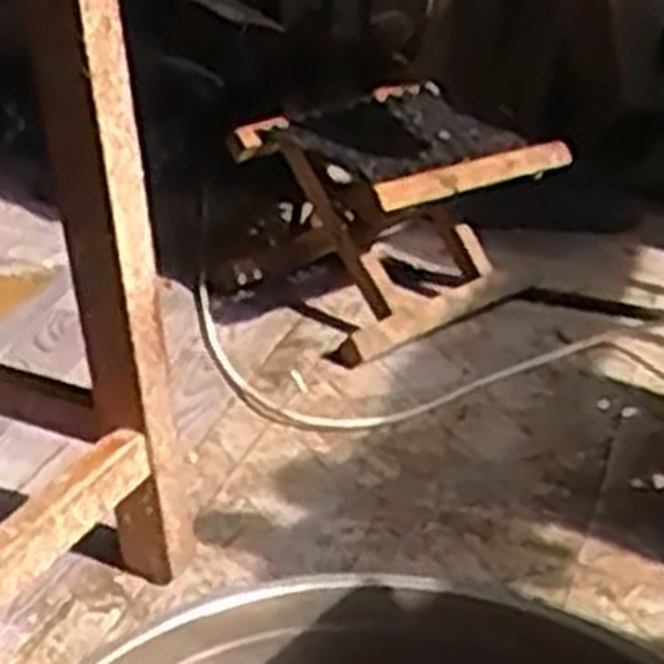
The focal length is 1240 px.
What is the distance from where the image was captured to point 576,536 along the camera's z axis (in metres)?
1.029

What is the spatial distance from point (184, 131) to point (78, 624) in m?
0.965

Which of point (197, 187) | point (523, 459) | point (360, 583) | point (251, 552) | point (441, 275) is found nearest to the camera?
point (360, 583)

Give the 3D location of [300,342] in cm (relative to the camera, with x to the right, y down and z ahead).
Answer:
(-3.3, 1.1, 130.0)

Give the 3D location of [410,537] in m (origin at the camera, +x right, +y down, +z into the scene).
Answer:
(0.065, 0.170, 1.025)

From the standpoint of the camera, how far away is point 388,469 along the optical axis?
1100mm

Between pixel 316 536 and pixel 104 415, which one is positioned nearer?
pixel 104 415

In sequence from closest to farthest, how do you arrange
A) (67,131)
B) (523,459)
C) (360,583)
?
1. (360,583)
2. (67,131)
3. (523,459)

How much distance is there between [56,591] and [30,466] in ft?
0.552

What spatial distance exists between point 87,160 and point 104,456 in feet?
0.682

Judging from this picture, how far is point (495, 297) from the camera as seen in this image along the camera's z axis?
4.475 ft

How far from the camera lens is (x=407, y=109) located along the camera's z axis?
4.679 ft

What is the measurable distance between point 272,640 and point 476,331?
760 millimetres

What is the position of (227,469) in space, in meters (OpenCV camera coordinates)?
(-0.093, 0.122, 1.095)

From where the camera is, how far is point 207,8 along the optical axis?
2129mm

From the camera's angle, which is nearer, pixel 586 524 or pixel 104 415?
pixel 104 415

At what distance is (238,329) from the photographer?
4.390 feet

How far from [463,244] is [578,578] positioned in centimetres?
48.5

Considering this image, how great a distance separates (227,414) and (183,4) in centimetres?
118.5

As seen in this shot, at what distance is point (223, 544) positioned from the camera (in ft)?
3.257

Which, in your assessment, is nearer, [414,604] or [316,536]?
[414,604]

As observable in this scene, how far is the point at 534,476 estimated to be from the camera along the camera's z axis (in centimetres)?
111.2

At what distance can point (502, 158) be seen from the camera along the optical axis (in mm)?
1262
